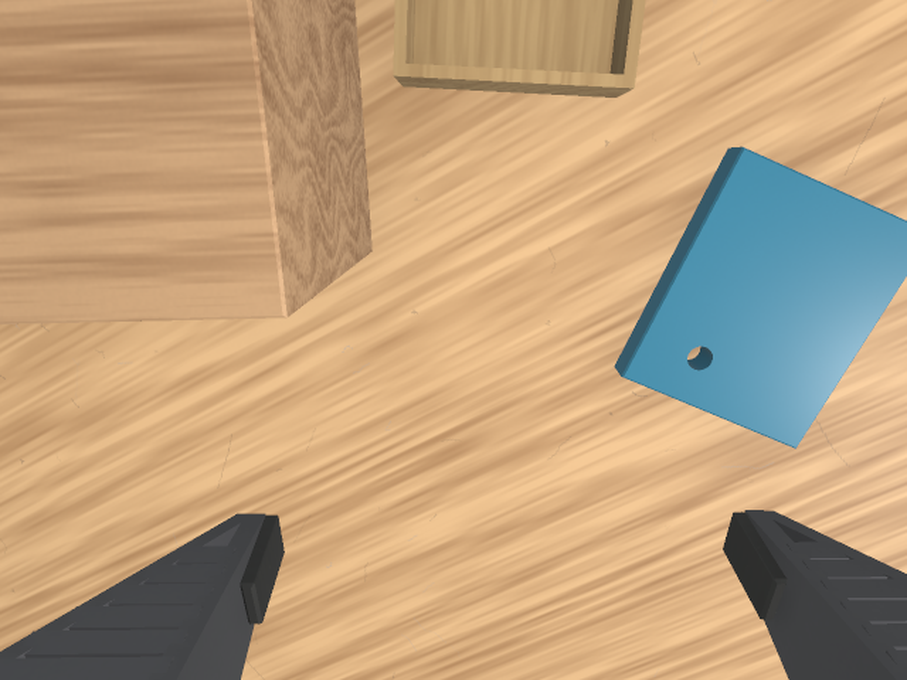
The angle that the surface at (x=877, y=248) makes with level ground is 0°.
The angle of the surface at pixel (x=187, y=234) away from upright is 90°.
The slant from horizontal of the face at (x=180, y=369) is 0°.
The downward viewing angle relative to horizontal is 74°.
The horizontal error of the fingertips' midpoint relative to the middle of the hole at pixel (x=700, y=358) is 2.2 in.
